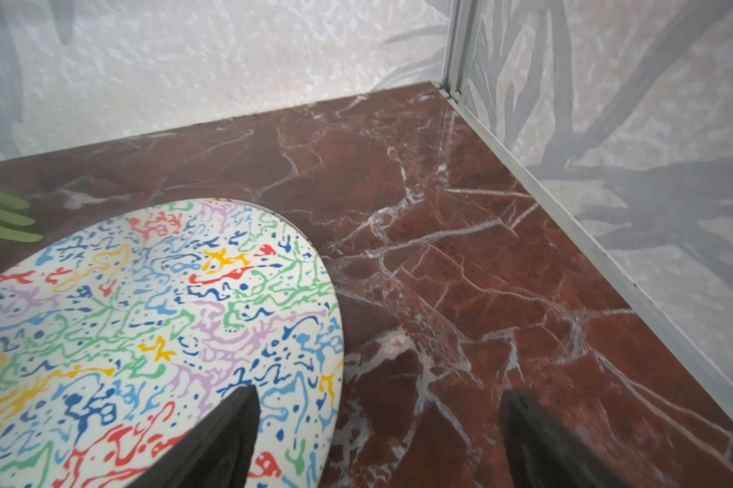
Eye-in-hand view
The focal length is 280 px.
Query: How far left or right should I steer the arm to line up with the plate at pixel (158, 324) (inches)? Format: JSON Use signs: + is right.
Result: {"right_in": -5.4}
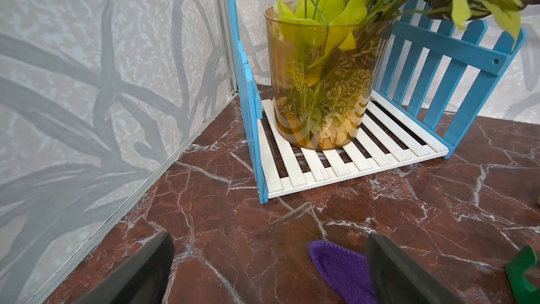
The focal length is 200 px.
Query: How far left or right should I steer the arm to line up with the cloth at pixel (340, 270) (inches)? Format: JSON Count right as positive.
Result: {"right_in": 2.8}
